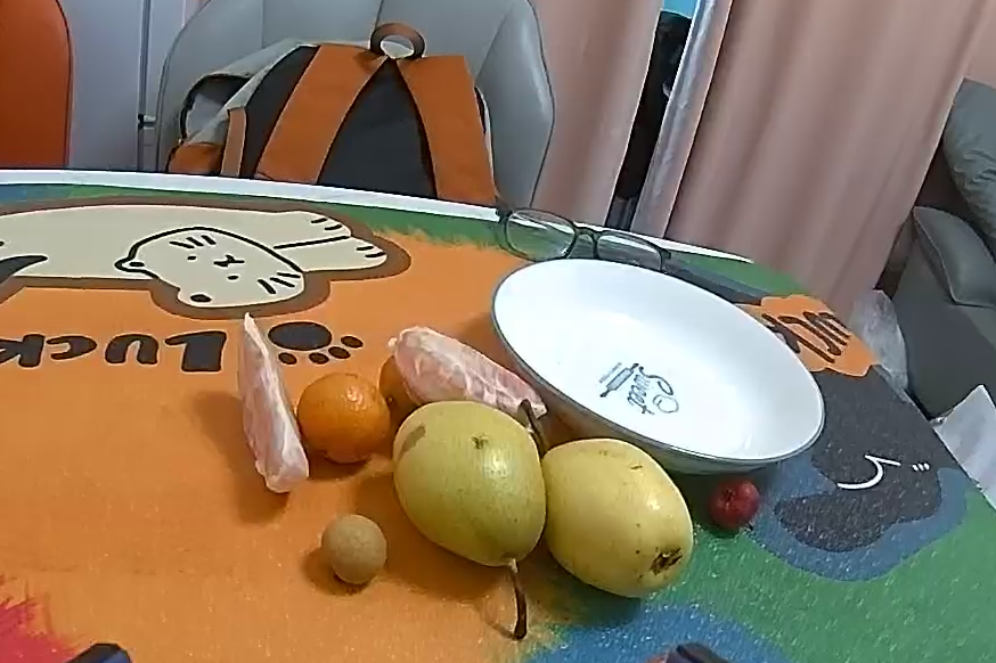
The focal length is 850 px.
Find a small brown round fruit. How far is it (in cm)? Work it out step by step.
Location: (354, 547)
Edge pixels: (329, 523), (378, 572)
Span in pixels = sqrt((378 - 329)^2 + (572 - 523)^2) = 69 px
Real span: about 2.8 cm
Depth = focal length * real span / span in pixels = 850 * 2.8 / 69 = 34.5 cm
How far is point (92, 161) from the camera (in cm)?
116.5
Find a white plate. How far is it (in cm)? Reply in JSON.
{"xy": [639, 357], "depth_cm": 52.3}
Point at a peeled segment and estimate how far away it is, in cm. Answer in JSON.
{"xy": [272, 439], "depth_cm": 36.3}
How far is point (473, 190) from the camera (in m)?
0.874
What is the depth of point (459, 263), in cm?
59.8
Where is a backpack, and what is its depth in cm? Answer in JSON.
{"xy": [393, 120], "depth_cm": 87.8}
